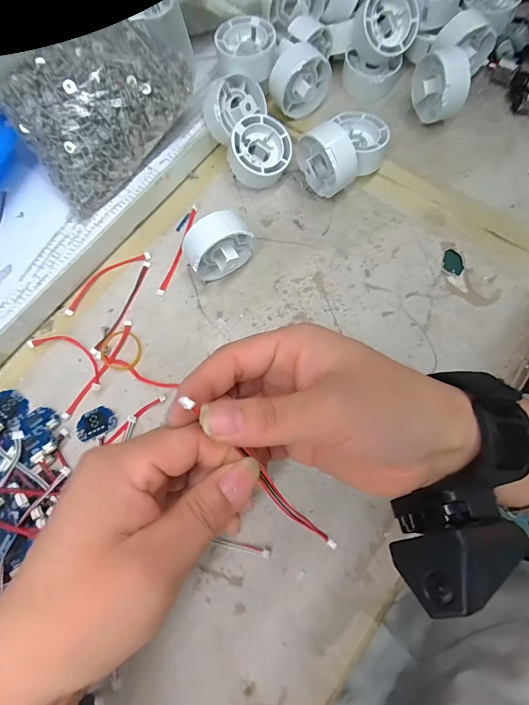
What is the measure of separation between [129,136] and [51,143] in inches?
2.24

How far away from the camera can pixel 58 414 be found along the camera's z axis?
0.948 feet

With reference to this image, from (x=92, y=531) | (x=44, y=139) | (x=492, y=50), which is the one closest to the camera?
(x=92, y=531)

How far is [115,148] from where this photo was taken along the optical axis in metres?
0.297

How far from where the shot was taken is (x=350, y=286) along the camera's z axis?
0.319m

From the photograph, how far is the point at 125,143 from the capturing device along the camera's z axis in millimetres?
301

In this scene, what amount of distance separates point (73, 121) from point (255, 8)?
220mm

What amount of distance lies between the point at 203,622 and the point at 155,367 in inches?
6.99

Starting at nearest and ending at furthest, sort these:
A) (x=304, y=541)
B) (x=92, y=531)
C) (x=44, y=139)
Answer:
(x=92, y=531) < (x=304, y=541) < (x=44, y=139)

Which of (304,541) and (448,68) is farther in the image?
(448,68)

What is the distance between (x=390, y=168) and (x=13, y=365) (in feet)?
1.218

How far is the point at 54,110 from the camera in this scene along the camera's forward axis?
27.7 cm

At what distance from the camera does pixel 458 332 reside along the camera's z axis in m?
0.301

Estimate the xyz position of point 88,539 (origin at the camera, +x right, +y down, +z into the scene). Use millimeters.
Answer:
(-56, 59, 121)

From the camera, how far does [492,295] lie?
309 millimetres

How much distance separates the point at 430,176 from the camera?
1.167 feet

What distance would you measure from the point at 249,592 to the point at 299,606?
0.033 metres

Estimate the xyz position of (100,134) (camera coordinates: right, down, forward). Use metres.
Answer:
(-0.124, -0.164, 0.287)

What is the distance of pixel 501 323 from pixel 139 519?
0.974ft

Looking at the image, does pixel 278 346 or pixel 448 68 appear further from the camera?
pixel 448 68

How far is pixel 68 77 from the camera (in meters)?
0.272

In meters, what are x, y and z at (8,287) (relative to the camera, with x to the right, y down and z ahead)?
(-0.200, -0.051, 0.298)

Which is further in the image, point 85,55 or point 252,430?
point 85,55
